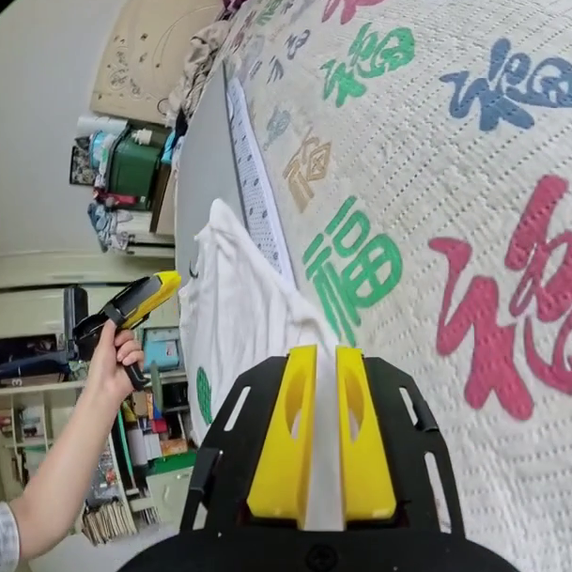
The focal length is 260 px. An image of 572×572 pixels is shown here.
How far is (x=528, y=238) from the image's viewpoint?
4.78 inches

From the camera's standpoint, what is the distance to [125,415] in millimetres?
2447

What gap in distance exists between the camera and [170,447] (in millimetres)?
2475

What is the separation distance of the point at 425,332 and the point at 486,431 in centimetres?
8.8

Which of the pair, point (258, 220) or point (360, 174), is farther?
point (258, 220)

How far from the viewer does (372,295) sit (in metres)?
0.233

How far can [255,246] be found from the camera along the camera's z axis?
0.428 meters

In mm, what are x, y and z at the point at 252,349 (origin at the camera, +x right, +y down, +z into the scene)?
(-54, 97, 406)

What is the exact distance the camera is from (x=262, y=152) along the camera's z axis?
46.2cm

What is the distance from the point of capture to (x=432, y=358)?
172 mm

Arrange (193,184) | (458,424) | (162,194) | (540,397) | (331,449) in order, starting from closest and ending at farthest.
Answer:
(540,397), (458,424), (331,449), (193,184), (162,194)

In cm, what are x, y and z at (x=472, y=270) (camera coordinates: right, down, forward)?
(12.6, -1.8, 15.4)

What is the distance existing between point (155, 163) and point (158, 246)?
76.8cm

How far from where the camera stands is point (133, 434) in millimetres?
2378

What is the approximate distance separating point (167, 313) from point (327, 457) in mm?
3128

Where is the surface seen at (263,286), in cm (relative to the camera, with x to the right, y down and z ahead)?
(-3.3, 0.1, 39.2)

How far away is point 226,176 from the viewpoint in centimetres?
59.0

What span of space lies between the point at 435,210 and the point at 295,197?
0.208 meters

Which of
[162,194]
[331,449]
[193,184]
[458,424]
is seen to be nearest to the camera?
[458,424]

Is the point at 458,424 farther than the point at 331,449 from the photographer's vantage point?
No

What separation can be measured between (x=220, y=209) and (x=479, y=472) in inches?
23.30

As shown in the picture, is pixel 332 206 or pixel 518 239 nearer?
pixel 518 239

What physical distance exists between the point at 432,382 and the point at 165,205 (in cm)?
222.7
